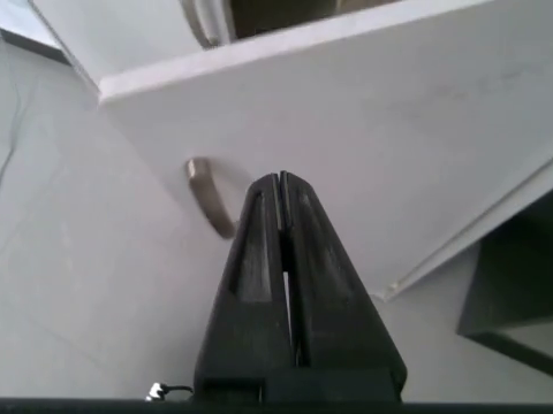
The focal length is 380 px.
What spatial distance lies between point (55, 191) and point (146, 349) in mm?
550

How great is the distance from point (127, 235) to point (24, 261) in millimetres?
337

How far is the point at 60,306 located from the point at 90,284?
0.341 ft

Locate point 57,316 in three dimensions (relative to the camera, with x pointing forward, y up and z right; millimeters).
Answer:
(991, -303, -604)

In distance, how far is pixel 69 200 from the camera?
106.9 centimetres

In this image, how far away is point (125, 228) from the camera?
1.015 meters

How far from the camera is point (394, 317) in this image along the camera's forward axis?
924 millimetres

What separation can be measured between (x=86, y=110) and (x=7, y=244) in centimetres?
47.5

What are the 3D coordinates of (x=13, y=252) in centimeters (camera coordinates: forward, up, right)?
(106.0, -13.5, -78.3)

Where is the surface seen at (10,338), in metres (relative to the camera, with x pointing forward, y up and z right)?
(0.991, -0.367, -0.739)

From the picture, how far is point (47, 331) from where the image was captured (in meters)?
0.984

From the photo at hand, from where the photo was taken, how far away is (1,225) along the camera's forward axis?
3.575ft

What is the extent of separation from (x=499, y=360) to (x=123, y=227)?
98.4 cm

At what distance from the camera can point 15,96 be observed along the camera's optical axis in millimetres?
1226

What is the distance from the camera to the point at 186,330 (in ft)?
3.069

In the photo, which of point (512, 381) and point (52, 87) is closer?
point (512, 381)

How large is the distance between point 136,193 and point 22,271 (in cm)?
40.8

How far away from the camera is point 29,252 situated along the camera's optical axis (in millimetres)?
1052

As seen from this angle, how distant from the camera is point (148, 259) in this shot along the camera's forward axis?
3.263 ft
